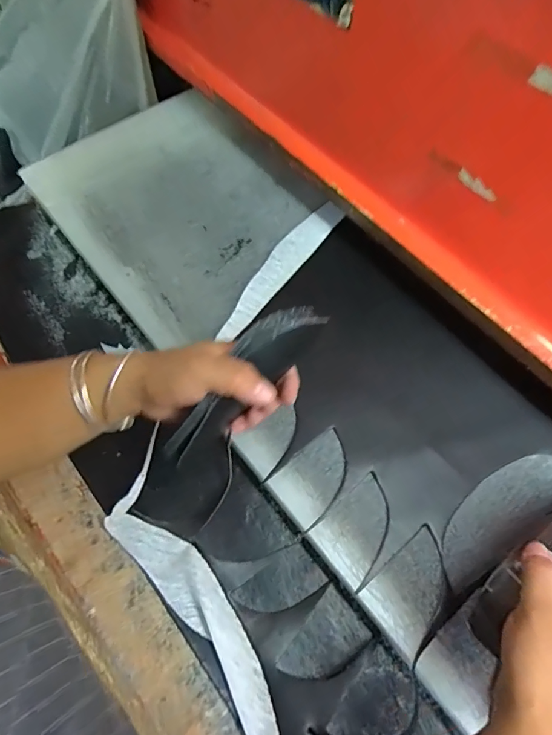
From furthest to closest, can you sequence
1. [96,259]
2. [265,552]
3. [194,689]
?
1. [96,259]
2. [265,552]
3. [194,689]

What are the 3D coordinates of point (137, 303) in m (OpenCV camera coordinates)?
(-0.163, -0.075, 0.511)

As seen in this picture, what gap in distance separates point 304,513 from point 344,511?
0.039 metres

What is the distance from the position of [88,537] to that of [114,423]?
0.147m

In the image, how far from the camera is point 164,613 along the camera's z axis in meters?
0.393

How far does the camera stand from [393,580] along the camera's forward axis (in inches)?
15.45

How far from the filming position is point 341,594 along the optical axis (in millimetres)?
419

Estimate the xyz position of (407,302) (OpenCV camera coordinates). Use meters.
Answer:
(0.171, -0.084, 0.561)

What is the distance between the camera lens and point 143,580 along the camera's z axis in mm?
403

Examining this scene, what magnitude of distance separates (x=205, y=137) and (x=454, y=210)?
0.371 m

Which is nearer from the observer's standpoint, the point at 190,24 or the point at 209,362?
the point at 209,362

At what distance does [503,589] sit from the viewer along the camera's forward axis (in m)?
0.332

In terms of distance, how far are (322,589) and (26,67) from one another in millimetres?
771

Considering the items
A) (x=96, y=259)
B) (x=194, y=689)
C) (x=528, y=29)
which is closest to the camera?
(x=528, y=29)

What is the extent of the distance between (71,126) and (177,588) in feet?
2.060

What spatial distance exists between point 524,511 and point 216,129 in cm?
60.8

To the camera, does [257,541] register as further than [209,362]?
Yes

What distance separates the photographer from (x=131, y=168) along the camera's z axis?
577 mm

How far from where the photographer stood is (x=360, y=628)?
40.8cm

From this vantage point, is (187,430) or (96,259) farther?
(96,259)

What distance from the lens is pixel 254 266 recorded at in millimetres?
526

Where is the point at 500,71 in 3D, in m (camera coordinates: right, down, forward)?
(0.164, -0.216, 0.316)

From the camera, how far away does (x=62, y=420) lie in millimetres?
325
